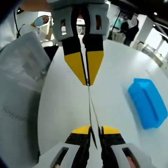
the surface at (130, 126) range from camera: 142 mm.
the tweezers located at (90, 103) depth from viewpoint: 179 mm.
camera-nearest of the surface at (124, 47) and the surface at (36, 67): The surface at (36, 67).
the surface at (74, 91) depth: 196 mm.
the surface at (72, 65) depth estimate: 101 mm.
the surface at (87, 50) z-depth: 91 mm.
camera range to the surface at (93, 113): 162 mm.
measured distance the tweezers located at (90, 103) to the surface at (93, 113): 28 mm.
